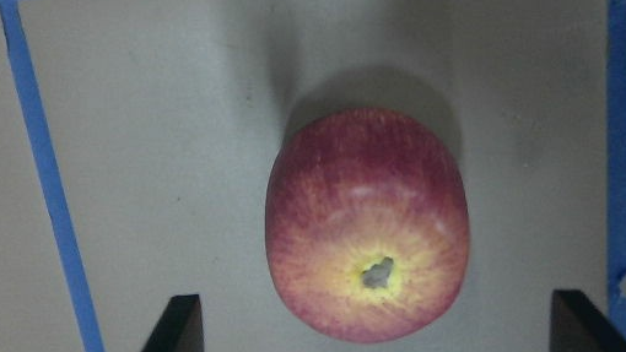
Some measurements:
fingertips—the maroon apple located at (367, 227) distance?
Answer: 23 millimetres.
